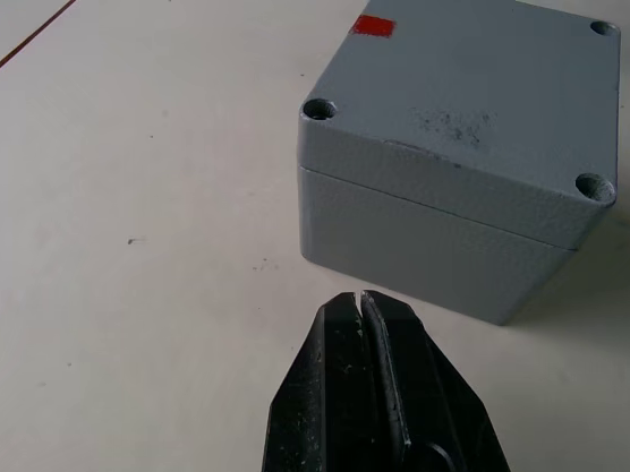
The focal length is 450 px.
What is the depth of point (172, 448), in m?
0.112
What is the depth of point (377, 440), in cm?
5.9
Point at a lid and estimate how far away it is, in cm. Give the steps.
Pixel: (470, 95)
Edge pixels: (332, 60), (616, 144)
Span in the image = √((616 - 332)² + (144 - 60)²) = 296 px
Physical span ≈ 7.0 cm
Distance = focal length · physical span / span in the image = 450 · 7.0 / 296 = 10.6 cm
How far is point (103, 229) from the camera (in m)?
0.148
